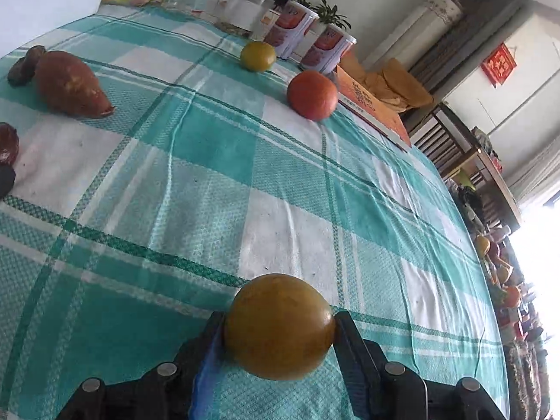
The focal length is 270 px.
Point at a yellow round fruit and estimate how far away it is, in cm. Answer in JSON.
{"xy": [278, 325], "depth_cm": 9.9}
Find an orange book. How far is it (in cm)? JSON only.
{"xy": [355, 97], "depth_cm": 43.8}
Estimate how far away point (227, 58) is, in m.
0.30
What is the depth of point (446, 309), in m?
0.27
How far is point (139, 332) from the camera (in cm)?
10.3
